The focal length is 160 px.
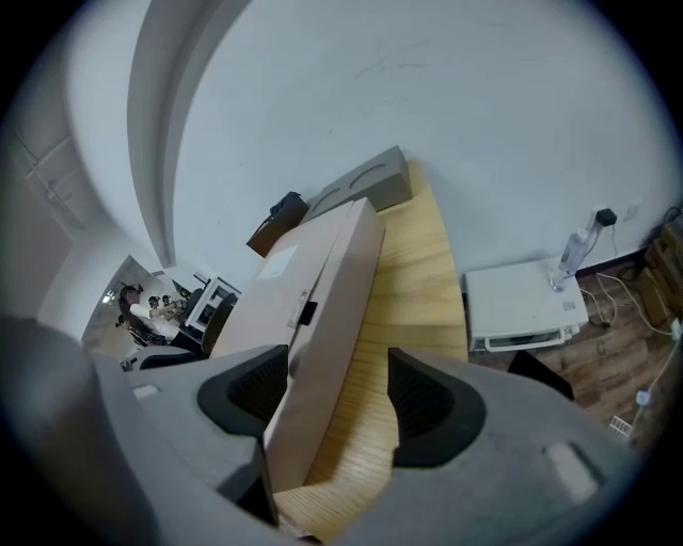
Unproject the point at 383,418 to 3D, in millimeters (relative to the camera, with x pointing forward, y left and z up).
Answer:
(92, -32, -109)

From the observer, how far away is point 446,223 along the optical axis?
0.417 metres

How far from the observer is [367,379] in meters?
0.119

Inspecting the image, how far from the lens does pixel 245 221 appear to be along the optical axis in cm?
64.9

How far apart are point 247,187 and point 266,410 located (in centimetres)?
65.0

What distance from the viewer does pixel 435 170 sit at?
316 millimetres

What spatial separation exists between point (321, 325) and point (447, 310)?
0.321 ft

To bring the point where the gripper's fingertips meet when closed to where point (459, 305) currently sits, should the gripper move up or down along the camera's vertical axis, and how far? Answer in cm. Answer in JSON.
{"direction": "up", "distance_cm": 2.6}

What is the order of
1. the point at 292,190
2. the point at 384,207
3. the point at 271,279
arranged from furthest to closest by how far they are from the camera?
the point at 292,190 → the point at 384,207 → the point at 271,279

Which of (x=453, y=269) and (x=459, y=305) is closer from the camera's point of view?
(x=459, y=305)

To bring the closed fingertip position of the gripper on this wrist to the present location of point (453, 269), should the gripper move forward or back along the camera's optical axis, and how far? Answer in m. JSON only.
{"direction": "forward", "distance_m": 0.022}

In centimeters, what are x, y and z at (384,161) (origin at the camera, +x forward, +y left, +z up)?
(26.5, -8.3, 20.7)

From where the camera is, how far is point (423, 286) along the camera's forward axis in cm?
13.9

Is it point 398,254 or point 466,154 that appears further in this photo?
point 466,154

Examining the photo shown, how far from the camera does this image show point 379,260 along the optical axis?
0.635 ft

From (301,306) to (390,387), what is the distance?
79 mm

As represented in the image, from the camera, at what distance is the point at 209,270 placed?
137.8 cm

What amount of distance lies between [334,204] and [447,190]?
30.4 centimetres

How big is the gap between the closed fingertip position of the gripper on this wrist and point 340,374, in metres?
0.034

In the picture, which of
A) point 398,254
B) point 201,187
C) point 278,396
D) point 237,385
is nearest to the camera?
point 237,385

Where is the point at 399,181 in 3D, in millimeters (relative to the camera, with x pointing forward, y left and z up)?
(212, -87, 132)

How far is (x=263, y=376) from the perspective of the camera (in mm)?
61

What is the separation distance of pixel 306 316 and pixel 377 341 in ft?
0.229

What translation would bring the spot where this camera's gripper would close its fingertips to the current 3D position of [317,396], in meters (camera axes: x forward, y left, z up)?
(-0.009, 0.009, -0.036)

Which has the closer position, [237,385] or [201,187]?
[237,385]

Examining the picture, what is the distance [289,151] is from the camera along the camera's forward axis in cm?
37.2

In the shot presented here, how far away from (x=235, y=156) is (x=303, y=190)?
0.866ft
